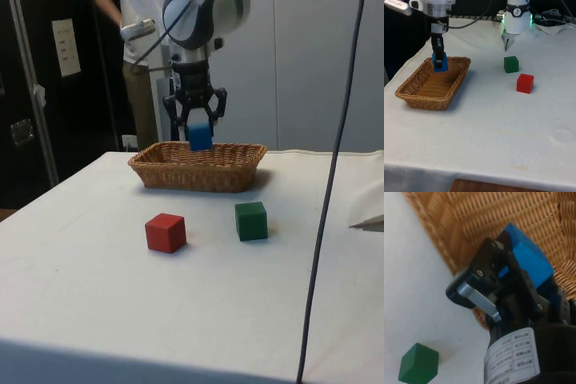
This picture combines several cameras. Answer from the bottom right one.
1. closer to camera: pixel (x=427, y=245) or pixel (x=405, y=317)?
Looking at pixel (x=427, y=245) and pixel (x=405, y=317), the camera sits closer to pixel (x=427, y=245).
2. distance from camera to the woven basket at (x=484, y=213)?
Judging by eye, the woven basket at (x=484, y=213) is 32.0 cm from the camera.
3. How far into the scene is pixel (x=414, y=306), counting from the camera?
Relative to the camera, pixel (x=414, y=306) sits at a depth of 41.2 cm.
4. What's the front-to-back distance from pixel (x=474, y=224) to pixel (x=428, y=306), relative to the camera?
Relative to pixel (x=474, y=224), pixel (x=428, y=306) is further back by 8.9 cm.
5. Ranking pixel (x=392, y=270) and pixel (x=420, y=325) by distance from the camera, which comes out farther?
Out of pixel (x=392, y=270) and pixel (x=420, y=325), the one further from the camera is pixel (x=420, y=325).
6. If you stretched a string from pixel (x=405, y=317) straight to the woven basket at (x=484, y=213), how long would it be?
The distance separating pixel (x=405, y=317) and the woven basket at (x=484, y=213) is roughly 22.1 cm.
